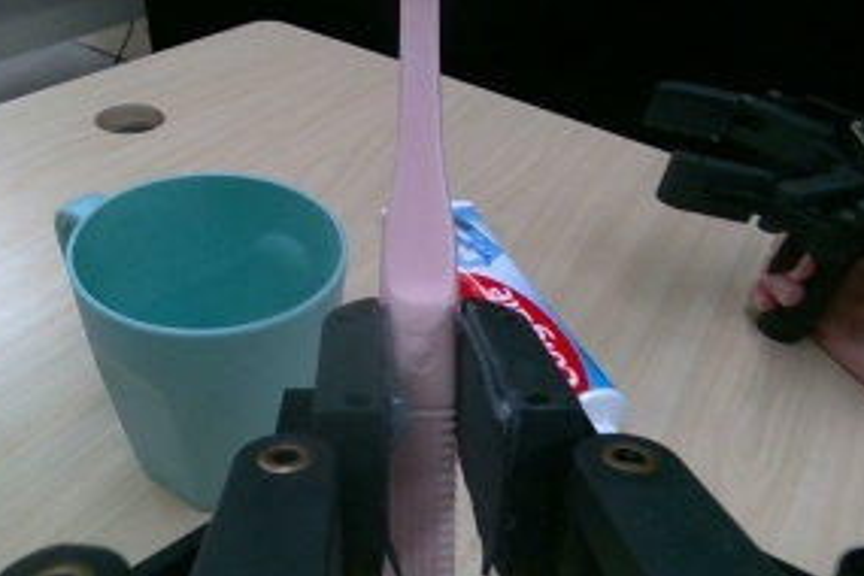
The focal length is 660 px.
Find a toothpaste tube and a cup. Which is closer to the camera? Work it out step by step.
Toothpaste tube: at (492, 280), depth: about 32.7 cm
Cup: at (207, 253), depth: about 25.4 cm
Comparison: 25.4 < 32.7
Closer to the camera: cup
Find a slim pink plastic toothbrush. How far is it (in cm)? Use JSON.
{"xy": [416, 262], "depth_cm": 8.8}
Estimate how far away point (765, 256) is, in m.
0.41
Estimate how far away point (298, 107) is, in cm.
52.2
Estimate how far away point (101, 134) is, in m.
0.46
